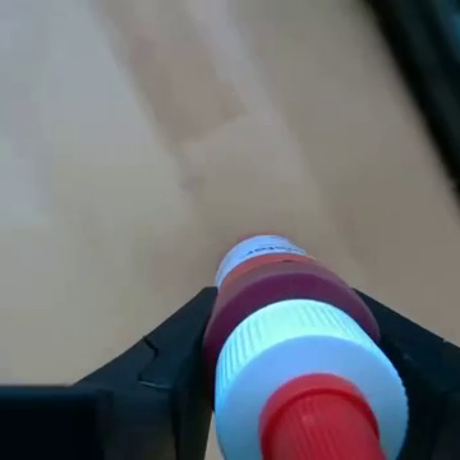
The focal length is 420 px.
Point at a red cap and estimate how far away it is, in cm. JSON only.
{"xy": [317, 422], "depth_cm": 5.0}
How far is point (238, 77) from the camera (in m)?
0.165
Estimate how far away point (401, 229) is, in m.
0.172
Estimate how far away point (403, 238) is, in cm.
17.2
